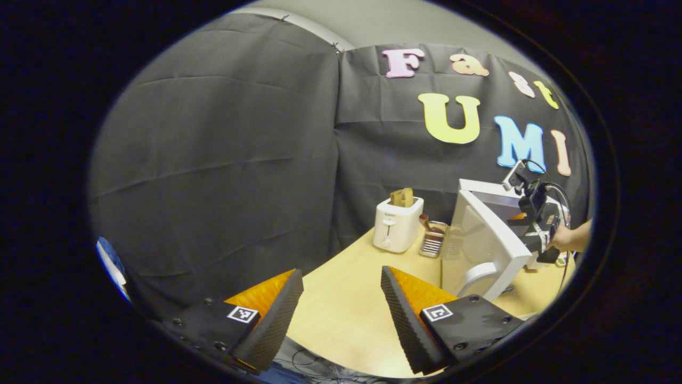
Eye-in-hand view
In the real scene, the white toaster at <397, 224> and the wooden table at <363, 298> are separated by 27.8 centimetres, point to point.
Between pixel <321, 220> and the microwave at <479, 205>, the distance is 77.6 centimetres.
Measured from the camera, the closer of the wooden table at <363, 298> and the small metal rack at <432, 240> is the wooden table.
The image puts pixel <330, 293> at a depth of 34.5 centimetres.
